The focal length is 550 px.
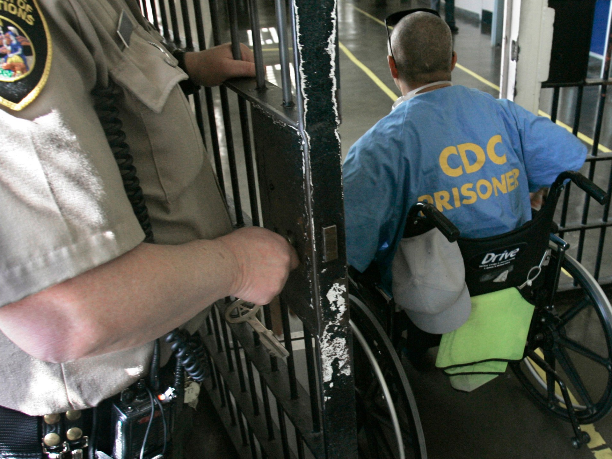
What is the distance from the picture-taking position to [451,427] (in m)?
2.23

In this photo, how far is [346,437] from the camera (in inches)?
44.6

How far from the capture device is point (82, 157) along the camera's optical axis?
653 millimetres

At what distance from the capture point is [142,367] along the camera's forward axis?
0.99 m

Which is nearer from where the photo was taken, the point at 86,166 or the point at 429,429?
the point at 86,166

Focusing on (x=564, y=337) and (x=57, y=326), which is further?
(x=564, y=337)

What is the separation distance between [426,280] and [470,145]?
487mm

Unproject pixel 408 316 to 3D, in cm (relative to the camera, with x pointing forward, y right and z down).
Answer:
(179, 33, 29)

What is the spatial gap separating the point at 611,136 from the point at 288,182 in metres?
5.19

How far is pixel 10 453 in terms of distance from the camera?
978 millimetres

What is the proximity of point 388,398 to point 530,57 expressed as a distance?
1.52 meters

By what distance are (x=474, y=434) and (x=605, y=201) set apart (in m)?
1.07

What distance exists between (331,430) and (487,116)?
117cm

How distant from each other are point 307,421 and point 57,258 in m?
0.83

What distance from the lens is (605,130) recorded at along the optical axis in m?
5.33

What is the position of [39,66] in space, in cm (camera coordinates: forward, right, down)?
(64, -31, -19)

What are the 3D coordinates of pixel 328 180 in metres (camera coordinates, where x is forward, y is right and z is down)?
(0.84, 0.03, -0.08)

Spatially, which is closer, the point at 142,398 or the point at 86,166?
the point at 86,166

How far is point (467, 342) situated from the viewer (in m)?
1.72

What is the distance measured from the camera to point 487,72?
7406 mm

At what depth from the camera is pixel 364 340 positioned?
5.49 feet

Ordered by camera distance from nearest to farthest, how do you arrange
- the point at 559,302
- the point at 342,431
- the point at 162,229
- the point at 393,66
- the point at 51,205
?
the point at 51,205
the point at 162,229
the point at 342,431
the point at 393,66
the point at 559,302

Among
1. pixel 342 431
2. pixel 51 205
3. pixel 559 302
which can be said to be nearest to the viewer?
pixel 51 205
